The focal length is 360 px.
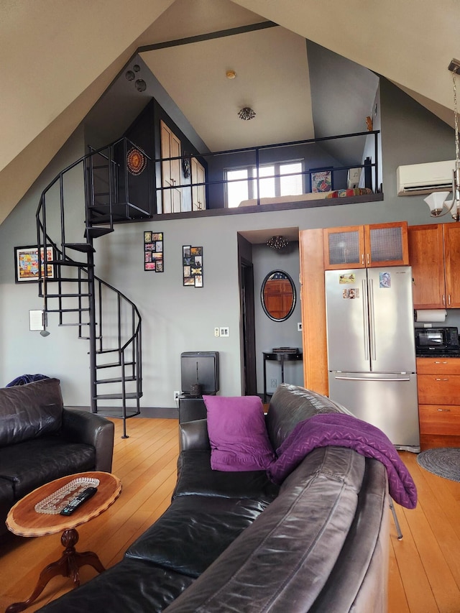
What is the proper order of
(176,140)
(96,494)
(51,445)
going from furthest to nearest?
(176,140) → (51,445) → (96,494)

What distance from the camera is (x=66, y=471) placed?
8.39 ft

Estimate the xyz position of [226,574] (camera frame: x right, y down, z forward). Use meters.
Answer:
(-0.01, 0.51, 0.68)

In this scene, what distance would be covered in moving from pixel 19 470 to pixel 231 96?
19.6 feet

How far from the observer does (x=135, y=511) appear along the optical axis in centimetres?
259

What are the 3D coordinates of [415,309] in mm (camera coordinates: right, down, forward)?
(2123, 33, 4133)

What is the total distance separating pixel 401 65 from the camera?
10.4 ft

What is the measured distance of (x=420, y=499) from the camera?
8.83 ft

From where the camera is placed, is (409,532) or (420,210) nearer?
(409,532)

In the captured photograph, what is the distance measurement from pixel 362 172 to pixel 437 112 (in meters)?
1.99

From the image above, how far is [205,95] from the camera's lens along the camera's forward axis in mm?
5996

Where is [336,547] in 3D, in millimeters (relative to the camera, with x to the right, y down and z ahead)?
(221, 501, 750)

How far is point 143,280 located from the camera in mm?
5133

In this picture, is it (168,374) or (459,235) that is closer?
(459,235)

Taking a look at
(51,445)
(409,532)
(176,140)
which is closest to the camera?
(409,532)

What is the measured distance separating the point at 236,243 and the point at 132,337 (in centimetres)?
185

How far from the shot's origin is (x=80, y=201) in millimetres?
5254

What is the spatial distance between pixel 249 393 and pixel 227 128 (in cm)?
506

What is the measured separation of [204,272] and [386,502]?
4143 mm

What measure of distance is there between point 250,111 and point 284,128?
1019 millimetres

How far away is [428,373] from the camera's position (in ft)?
12.3

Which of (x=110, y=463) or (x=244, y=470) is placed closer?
(x=244, y=470)

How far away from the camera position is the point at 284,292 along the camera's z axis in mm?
5945
